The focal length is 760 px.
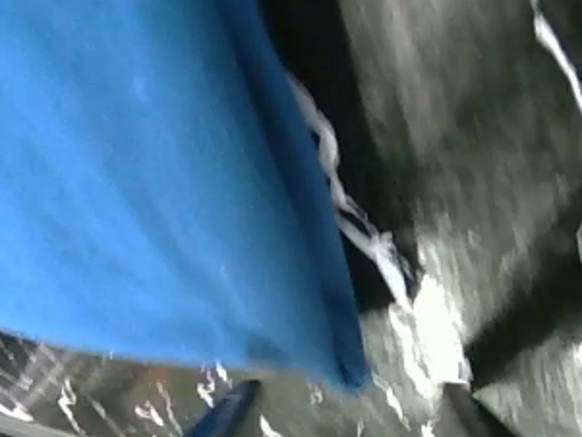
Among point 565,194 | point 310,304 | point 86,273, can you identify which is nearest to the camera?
point 565,194

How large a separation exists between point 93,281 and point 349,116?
6.6cm

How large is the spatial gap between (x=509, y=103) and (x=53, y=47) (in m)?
0.062

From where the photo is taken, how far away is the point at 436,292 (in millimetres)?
131

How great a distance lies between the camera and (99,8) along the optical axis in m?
0.097

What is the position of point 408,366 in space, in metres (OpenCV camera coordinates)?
(0.024, 0.030, 0.150)

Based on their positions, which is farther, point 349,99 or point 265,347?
point 265,347

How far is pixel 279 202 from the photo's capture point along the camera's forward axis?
11.3 cm

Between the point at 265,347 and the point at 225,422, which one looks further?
the point at 265,347

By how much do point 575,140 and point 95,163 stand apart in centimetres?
7.2

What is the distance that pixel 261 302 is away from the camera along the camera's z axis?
0.128 m

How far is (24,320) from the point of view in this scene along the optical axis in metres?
0.180

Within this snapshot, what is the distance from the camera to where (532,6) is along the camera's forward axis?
0.295 ft

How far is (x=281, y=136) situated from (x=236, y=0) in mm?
20

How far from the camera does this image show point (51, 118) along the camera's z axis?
0.120m

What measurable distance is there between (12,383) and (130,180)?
0.655 ft

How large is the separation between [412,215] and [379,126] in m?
0.017

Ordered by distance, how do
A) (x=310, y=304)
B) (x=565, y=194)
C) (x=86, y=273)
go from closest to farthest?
(x=565, y=194) → (x=310, y=304) → (x=86, y=273)

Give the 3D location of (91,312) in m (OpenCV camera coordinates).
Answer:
(-0.042, 0.020, 0.162)

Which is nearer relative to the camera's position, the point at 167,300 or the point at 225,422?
the point at 225,422

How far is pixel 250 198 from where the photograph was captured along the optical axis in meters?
0.109

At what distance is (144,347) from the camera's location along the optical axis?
16.1cm

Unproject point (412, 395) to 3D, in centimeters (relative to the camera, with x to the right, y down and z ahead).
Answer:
(2.6, 3.7, 15.6)
